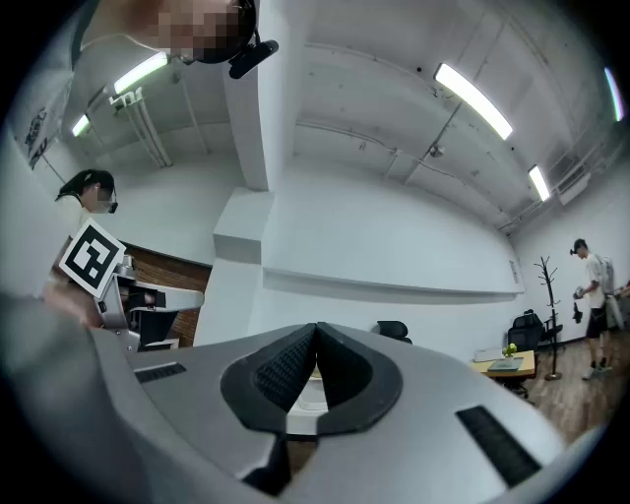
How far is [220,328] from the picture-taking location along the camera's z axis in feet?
2.926

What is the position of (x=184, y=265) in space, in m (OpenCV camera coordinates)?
(-1.321, 0.141, 1.196)

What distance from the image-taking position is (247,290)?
1038 millimetres

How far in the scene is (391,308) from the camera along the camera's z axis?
1.330 m

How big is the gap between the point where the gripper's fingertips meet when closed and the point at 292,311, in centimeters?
120.0

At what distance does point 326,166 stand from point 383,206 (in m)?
0.908

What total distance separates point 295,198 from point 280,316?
1.161m

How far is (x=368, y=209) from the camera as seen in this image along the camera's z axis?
1607mm

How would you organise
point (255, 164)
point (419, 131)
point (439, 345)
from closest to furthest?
point (255, 164)
point (439, 345)
point (419, 131)

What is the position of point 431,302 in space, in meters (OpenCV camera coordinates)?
(1.324, 0.595, 1.415)

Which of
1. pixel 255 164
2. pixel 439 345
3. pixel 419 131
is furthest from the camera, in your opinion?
pixel 419 131

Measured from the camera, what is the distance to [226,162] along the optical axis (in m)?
1.700

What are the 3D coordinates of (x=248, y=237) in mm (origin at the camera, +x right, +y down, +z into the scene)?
(-511, -101, 1053)

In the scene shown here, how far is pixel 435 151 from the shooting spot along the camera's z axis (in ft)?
4.197

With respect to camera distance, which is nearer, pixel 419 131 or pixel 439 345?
pixel 439 345

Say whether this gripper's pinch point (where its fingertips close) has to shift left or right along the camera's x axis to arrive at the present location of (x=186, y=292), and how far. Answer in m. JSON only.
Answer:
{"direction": "left", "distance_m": 0.162}

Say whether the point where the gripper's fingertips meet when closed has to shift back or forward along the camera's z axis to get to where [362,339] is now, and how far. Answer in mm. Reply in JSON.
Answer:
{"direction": "back", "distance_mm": 25}

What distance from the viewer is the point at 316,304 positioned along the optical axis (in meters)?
1.253

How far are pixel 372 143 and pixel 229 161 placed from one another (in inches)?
75.77

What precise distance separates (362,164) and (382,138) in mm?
466

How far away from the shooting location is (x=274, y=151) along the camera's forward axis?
1143mm

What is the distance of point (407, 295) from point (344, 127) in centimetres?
214.6

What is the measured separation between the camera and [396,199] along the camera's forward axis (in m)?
1.778

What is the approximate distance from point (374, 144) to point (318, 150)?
2.419ft

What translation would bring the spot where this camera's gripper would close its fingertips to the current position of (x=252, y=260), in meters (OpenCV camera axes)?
(-0.504, 0.020, 1.019)

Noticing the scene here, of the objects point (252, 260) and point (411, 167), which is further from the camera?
point (411, 167)

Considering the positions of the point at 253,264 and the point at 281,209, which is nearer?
the point at 253,264
